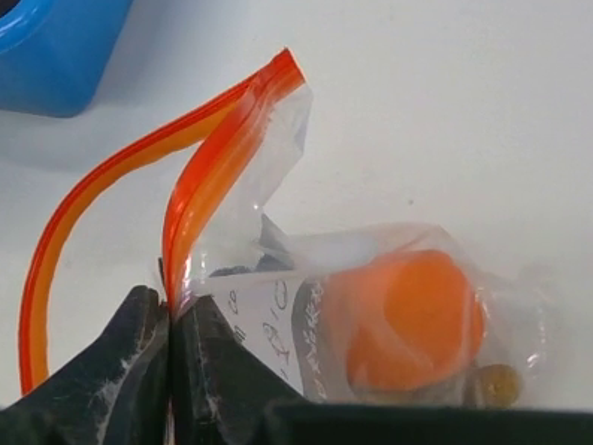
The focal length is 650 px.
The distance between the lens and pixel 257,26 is 44.4 cm.
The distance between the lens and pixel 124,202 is 40.1 cm.
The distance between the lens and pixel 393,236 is 37.1 cm.
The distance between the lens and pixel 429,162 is 39.1 cm.
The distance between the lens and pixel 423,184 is 38.5 cm.
